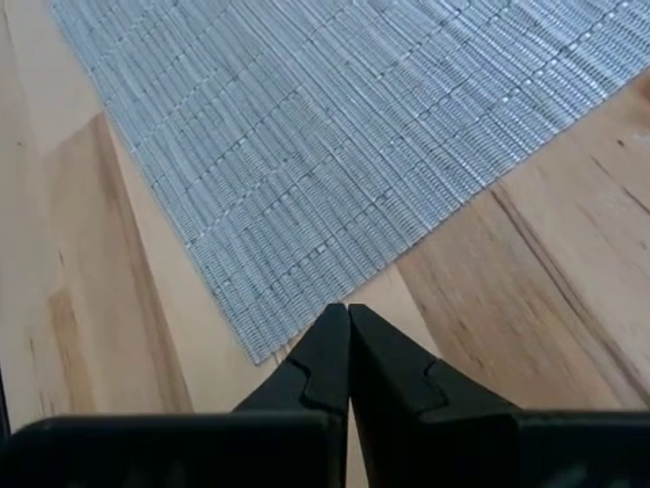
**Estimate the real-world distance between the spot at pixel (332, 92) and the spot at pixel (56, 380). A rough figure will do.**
roughly 16 centimetres

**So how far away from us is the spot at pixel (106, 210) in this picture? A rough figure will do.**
roughly 18 centimetres

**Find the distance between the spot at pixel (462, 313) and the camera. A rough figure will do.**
roughly 12 centimetres

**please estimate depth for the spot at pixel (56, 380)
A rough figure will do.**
roughly 17 centimetres

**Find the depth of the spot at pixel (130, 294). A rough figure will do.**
roughly 17 centimetres

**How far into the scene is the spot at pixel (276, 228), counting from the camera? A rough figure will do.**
roughly 15 centimetres

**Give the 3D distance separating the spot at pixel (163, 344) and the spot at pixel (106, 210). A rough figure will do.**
roughly 7 centimetres

